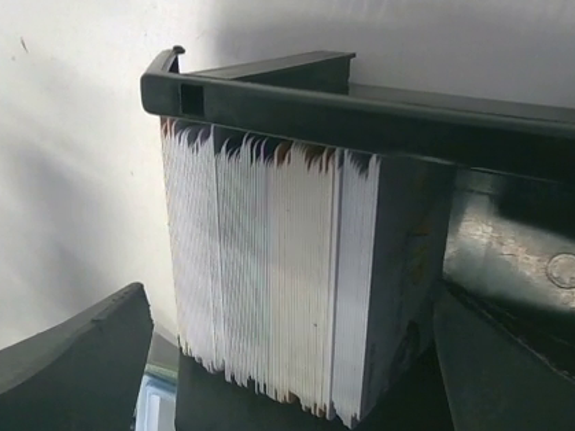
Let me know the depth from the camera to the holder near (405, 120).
10.4 cm
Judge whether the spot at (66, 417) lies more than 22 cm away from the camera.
No
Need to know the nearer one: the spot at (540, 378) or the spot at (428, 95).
The spot at (540, 378)
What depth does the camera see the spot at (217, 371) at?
18.7 cm
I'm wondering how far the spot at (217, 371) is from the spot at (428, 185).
9.7 cm
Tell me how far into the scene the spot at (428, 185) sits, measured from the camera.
15.6 cm
